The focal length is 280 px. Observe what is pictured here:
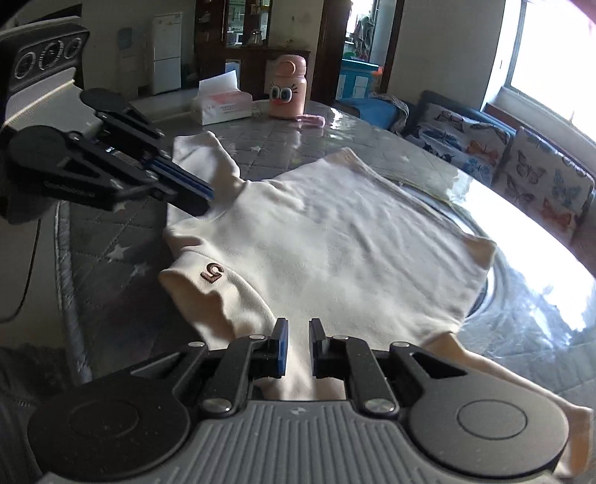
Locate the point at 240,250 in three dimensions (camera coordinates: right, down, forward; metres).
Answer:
(-0.054, -0.007, 0.252)

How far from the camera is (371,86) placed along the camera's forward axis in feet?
10.70

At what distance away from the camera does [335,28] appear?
6.693 feet

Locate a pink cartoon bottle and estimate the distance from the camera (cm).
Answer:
(287, 87), 52.5 cm

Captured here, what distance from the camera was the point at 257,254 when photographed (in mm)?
251

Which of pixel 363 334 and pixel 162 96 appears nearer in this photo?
pixel 363 334

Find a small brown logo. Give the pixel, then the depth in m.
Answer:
(212, 275), 0.203 m

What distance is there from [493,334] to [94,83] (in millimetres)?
5348

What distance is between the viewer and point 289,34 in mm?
2316

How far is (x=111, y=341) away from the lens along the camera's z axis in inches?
6.96

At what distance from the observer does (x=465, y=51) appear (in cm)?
127.3

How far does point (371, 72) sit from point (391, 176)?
3.68 m

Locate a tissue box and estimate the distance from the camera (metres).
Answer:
(221, 102), 0.503 metres

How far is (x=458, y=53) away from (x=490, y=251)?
78.44 inches

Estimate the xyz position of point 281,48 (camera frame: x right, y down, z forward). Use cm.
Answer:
(-17.9, -212.0, 221.0)

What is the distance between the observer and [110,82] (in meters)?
3.05

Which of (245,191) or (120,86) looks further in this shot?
(120,86)

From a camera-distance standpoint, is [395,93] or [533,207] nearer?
[533,207]

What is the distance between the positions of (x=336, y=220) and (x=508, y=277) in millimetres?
245

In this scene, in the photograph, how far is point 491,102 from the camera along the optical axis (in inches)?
62.45
